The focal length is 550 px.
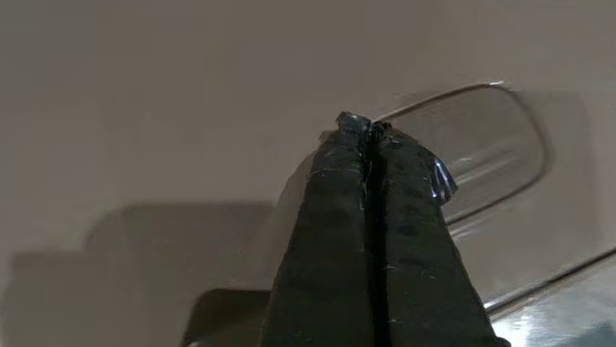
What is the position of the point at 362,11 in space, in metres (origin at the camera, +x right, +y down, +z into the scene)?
(0.017, -0.052, 0.177)

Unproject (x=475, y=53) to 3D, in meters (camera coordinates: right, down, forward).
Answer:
(0.051, -0.036, 0.166)

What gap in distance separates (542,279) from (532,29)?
0.252 feet

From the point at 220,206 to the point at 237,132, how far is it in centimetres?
2.4

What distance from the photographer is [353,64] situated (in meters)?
0.17

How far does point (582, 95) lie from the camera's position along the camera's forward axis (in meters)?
0.16

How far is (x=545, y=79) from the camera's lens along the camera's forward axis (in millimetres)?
160

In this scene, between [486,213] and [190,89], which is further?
[190,89]

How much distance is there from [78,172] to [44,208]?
0.050ft

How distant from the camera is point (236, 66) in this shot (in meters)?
0.18

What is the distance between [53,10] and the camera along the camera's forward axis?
19.6cm

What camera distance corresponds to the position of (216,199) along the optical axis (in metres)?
0.16

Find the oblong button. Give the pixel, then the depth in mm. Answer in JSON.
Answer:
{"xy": [496, 141], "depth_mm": 154}

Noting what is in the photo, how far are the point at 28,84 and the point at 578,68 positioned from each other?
17.9cm

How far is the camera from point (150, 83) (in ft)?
0.60

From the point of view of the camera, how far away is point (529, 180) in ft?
0.49

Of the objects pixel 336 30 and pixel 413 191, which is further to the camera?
pixel 336 30

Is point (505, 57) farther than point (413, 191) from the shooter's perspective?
Yes
